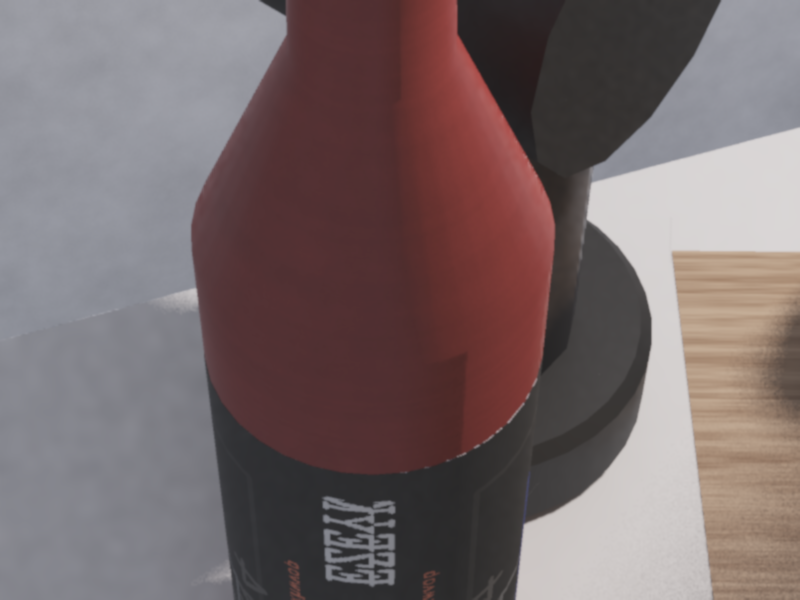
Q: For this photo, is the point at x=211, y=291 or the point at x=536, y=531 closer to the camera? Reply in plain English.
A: Of the point at x=211, y=291 and the point at x=536, y=531, the camera is closer to the point at x=211, y=291.
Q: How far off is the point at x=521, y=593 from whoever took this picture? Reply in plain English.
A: The scene depth at the point at x=521, y=593 is 53.7 cm.
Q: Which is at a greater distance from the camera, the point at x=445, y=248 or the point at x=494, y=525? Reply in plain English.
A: Comparing the point at x=494, y=525 and the point at x=445, y=248, the more distant object is the point at x=494, y=525.
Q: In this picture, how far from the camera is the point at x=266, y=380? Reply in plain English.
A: The scene depth at the point at x=266, y=380 is 36.9 cm.
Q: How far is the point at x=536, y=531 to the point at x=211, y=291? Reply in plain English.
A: Going straight from the point at x=536, y=531 to the point at x=211, y=291 covers 21.3 cm.
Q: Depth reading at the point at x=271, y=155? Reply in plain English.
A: The photo places the point at x=271, y=155 at a depth of 34.5 cm.
